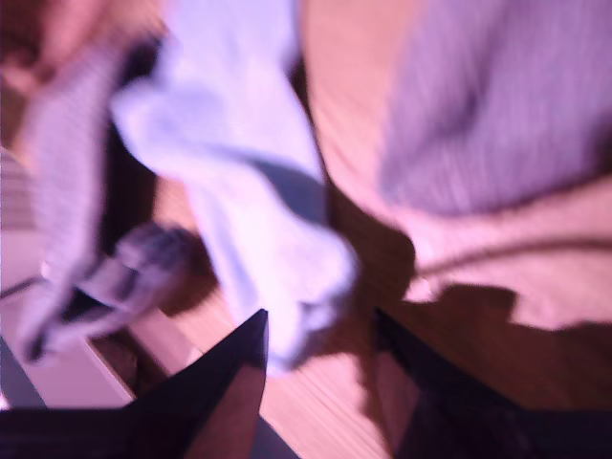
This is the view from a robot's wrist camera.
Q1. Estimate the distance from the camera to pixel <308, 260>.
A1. 14.1 cm.

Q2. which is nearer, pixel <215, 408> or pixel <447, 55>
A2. Pixel <215, 408>.

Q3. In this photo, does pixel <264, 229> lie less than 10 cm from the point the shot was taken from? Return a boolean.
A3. False

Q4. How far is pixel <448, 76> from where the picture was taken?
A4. 13.7 cm.

